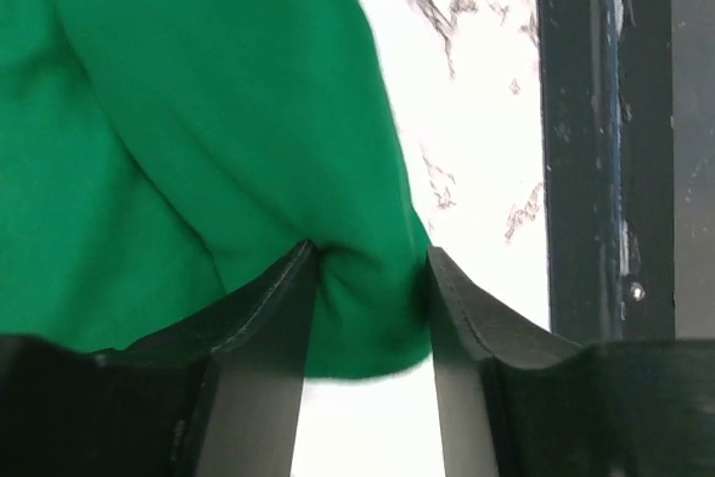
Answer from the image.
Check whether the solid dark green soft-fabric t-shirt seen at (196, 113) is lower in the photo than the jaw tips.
No
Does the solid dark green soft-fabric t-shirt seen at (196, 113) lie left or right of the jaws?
Left
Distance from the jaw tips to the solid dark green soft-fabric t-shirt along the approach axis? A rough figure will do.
Approximately 2cm
